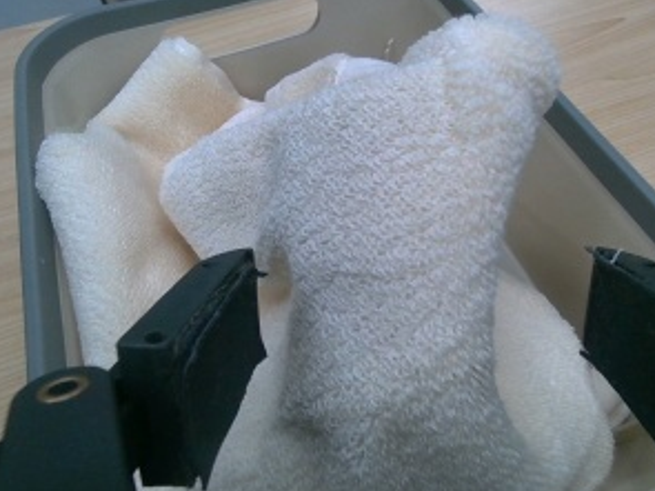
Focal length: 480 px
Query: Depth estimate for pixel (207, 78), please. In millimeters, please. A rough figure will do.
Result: 249 mm.
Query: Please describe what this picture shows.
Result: A gripper with dark jaws is positioned over several white and cream towels in a plastic bin with a grey rim, which rests on a light wooden surface.
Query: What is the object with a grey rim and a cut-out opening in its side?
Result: It is a plastic bin.
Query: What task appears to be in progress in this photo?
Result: Picking up a towel
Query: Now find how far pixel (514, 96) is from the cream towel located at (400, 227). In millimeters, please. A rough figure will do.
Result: About 44 mm apart.
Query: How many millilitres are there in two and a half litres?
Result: There are 2,500 millilitres in two and a half litres.
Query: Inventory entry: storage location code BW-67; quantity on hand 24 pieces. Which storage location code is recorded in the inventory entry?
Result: The recorded storage location code is BW-67.
